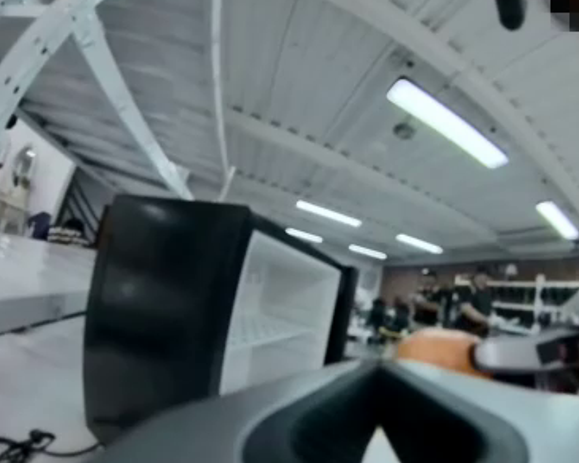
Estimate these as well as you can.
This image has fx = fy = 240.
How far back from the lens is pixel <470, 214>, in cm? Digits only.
331.7
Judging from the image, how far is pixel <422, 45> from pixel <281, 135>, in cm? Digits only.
203.5
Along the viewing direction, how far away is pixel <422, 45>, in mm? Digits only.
1104
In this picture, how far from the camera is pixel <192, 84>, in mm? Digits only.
993
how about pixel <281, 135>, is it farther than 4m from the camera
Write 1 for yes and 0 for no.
0
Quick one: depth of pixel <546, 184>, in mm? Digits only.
1749
